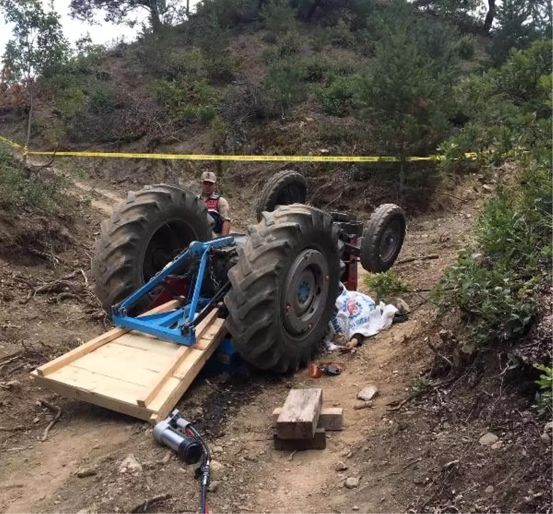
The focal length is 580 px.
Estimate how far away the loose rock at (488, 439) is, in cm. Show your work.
Edges: (478, 439), (498, 439)
True size ~ 9.9 cm
Size in the image = 498 - 478 = 20 px
Depth = focal length * true size / size in the image = 580 * 9.9 / 20 = 287.1 cm
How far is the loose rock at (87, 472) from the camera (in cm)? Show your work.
Edges: (76, 474), (96, 470)
True size ~ 12.1 cm
Size in the image = sqrt((96 - 76)**2 + (474 - 470)**2) = 20 px
Depth = focal length * true size / size in the image = 580 * 12.1 / 20 = 350.9 cm
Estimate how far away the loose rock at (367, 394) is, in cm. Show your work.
Edges: (359, 399), (375, 386)
True size ~ 15.8 cm
Size in the image = sqrt((375 - 359)**2 + (399 - 386)**2) = 21 px
Depth = focal length * true size / size in the image = 580 * 15.8 / 21 = 436.4 cm
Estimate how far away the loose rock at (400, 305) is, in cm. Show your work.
Edges: (391, 297), (409, 313)
True size ~ 24.5 cm
Size in the image = sqrt((409 - 391)**2 + (313 - 297)**2) = 24 px
Depth = focal length * true size / size in the image = 580 * 24.5 / 24 = 592.1 cm
